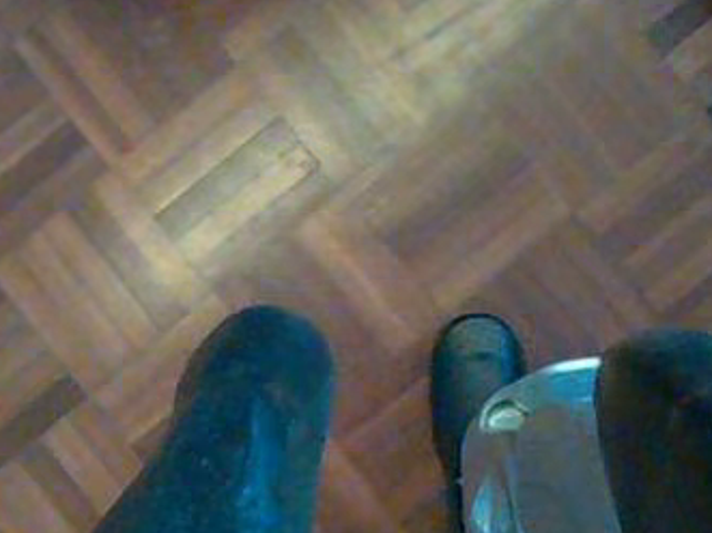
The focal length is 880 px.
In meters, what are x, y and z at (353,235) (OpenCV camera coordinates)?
(-0.003, -0.023, 0.661)

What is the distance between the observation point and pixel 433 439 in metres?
0.647

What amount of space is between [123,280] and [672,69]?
44.9cm

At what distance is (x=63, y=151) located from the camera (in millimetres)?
680

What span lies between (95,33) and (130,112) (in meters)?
0.067

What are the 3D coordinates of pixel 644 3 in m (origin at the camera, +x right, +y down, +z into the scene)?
(0.217, -0.199, 0.652)

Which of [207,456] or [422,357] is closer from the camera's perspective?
[207,456]

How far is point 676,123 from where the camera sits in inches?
25.51

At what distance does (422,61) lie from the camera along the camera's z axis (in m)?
0.663

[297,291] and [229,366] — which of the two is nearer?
[229,366]

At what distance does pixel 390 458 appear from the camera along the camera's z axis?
651mm

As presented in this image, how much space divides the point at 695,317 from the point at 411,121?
26.3 centimetres

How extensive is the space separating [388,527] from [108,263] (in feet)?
0.970

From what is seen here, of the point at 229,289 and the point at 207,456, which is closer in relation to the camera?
the point at 207,456

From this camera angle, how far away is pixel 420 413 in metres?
0.651

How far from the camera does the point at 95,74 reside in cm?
68.1

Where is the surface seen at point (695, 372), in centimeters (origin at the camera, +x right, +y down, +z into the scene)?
(3.3, 1.0, 8.2)

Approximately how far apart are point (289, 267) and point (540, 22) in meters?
0.267

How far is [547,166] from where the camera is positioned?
653mm

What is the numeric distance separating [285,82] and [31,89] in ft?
0.645

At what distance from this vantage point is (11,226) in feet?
2.233
